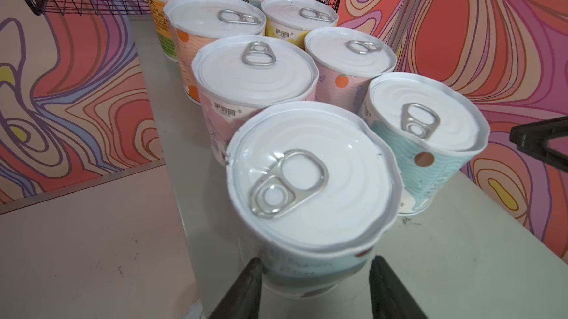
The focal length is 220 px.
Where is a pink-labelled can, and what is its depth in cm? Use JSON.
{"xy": [253, 73], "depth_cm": 13.4}
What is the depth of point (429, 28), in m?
0.663
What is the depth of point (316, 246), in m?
0.072
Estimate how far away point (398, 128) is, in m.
0.123
